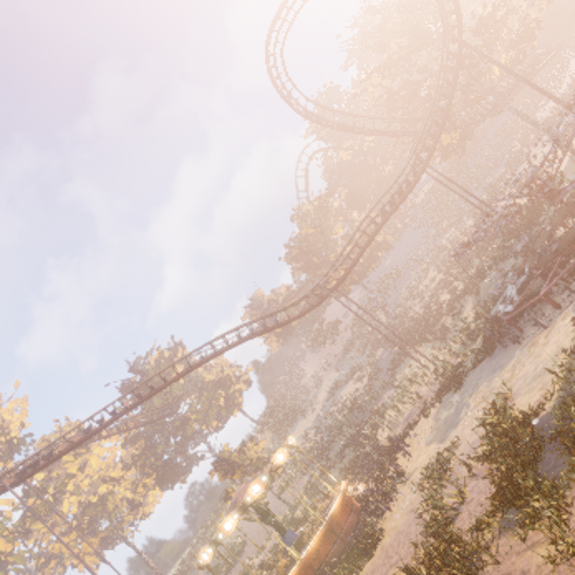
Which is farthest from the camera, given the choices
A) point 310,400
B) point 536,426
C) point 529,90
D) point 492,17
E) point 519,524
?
point 529,90

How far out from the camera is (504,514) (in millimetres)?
12431

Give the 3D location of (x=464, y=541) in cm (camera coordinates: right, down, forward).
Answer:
(419, 590, 1275)

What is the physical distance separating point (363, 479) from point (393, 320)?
26.8 meters

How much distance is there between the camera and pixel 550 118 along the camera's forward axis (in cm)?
5193

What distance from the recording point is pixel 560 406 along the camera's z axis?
507 inches

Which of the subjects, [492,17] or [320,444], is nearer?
[492,17]

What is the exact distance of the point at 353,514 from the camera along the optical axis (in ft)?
89.6

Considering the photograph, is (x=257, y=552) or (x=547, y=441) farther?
(x=257, y=552)

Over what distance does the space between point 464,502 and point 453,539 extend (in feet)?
6.46

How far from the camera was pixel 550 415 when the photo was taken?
13.4 metres

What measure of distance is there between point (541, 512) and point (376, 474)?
20446 millimetres

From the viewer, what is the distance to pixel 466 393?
2424 centimetres

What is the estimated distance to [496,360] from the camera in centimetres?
2349

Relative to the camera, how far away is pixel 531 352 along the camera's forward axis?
19.5 m

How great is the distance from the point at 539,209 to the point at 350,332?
38697 mm

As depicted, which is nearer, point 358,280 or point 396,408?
point 396,408

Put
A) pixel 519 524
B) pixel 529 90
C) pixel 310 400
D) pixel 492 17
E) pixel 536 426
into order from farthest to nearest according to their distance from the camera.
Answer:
pixel 529 90
pixel 310 400
pixel 492 17
pixel 536 426
pixel 519 524

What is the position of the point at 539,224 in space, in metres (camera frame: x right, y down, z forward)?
(16.45, -4.18, 33.84)

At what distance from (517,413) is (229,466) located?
1325 inches

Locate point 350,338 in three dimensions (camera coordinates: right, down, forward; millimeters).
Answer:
(7957, 6153, 66111)

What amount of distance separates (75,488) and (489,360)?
54.0m

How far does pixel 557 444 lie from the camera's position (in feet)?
40.3
